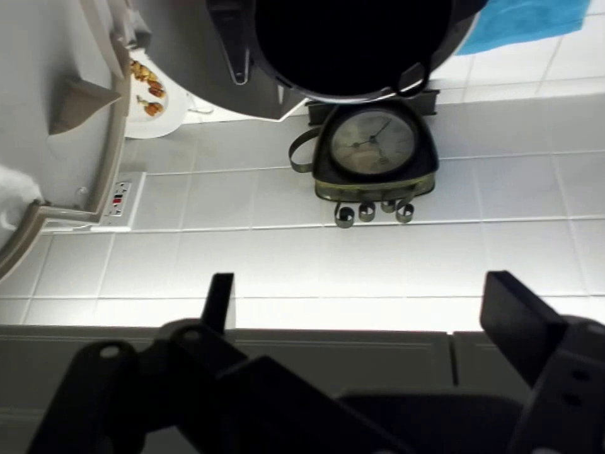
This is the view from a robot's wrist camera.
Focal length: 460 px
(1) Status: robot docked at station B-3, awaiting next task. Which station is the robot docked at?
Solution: The robot is docked at station B-3.
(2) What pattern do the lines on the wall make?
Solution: A grid of tiles
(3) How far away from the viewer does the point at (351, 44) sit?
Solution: 330 millimeters
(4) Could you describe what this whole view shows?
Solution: The view looks upside down and shows a white tiled wall with a dark-framed clock and a power outlet near it. A large dark, round object is at the top, along with a bright blue item and part of a white plate with food-like orange pieces or a printed design. Black gripper fingers reach in from the bottom, in front of grey panels.
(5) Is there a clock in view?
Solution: Yes, there is.
